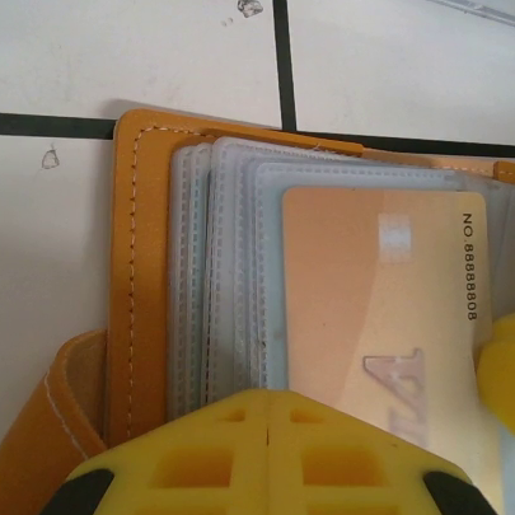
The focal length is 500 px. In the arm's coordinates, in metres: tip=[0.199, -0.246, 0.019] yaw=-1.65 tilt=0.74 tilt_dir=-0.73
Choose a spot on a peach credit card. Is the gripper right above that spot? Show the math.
Peach credit card: at (378, 293)
Where the gripper would land: (237, 400)
Gap right in the image ≈ 0.024 m
Gap up in the image ≈ 0.022 m
Image right, in the arm's axes = (cos(yaw), sin(yaw)) = (cos(-1.65), sin(-1.65)) = (-0.079, -0.997)
Image up, in the arm's axes = (-sin(yaw), cos(yaw)) = (0.997, -0.079)
Move = gap right × image right + gap up × image up = 0.024 × (-0.079, -0.997) + 0.022 × (0.997, -0.079) = (0.020, -0.026) m
Target = tip + move = (0.199, -0.246) + (0.020, -0.026) = (0.219, -0.272) m
Distance to move = √(0.020² + (-0.026)²) = 0.033 m
Lined up (within 0.02 m)? 0.033 ≥ 0.02, so no
